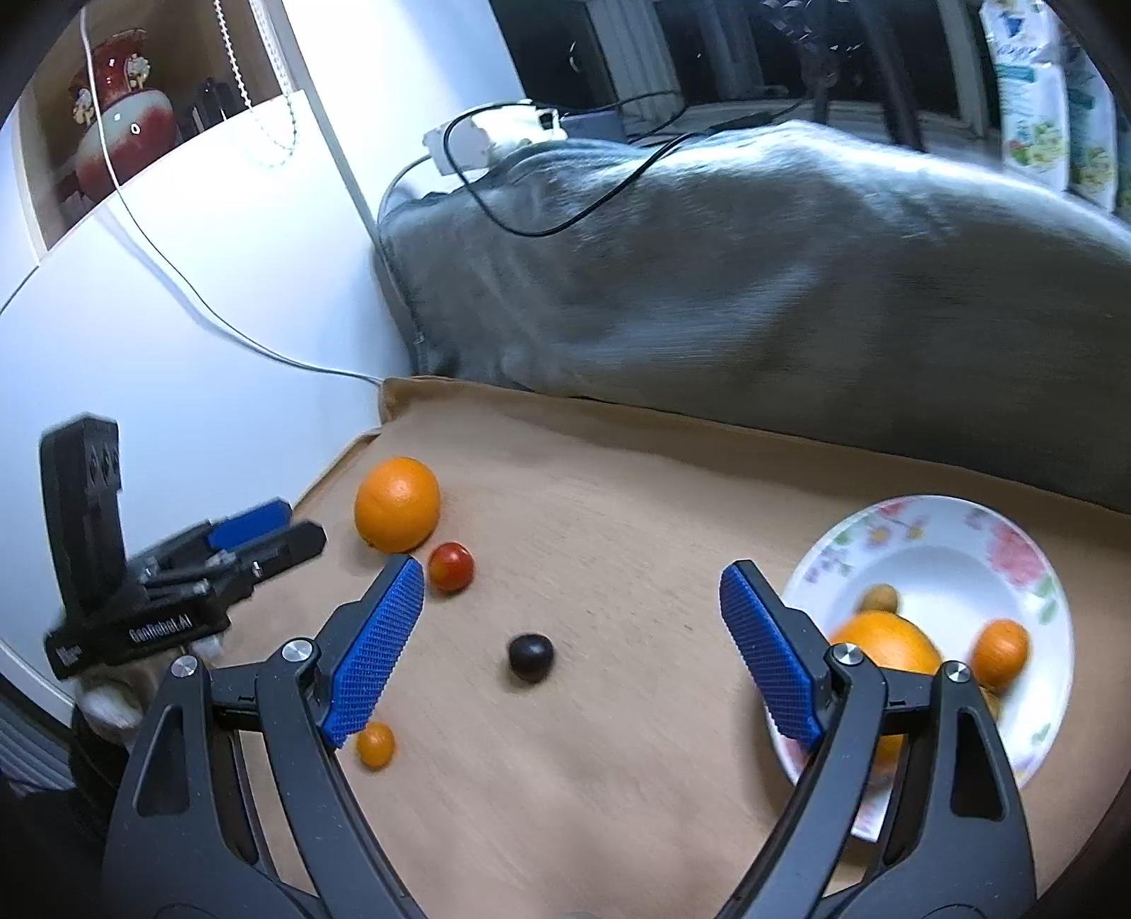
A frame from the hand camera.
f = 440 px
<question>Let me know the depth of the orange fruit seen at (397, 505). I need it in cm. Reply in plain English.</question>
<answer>Roughly 29.4cm from the viewpoint.</answer>
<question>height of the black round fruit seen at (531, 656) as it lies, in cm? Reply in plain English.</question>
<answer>It's 1.8cm tall.</answer>
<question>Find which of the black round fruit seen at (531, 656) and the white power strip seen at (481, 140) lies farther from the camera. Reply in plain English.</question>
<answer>I think the white power strip.</answer>
